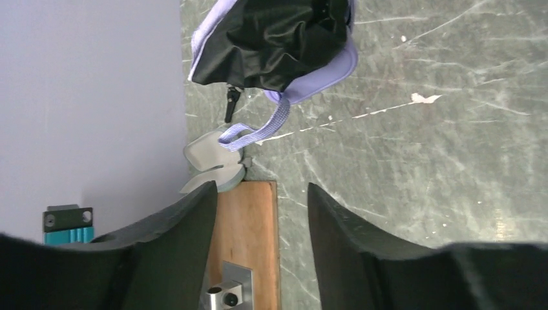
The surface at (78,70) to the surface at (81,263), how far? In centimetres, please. ~69.7 cm
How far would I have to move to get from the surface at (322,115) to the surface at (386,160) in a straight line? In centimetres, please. ~12.5 cm
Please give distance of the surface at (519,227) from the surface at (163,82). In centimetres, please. ~74.6 cm
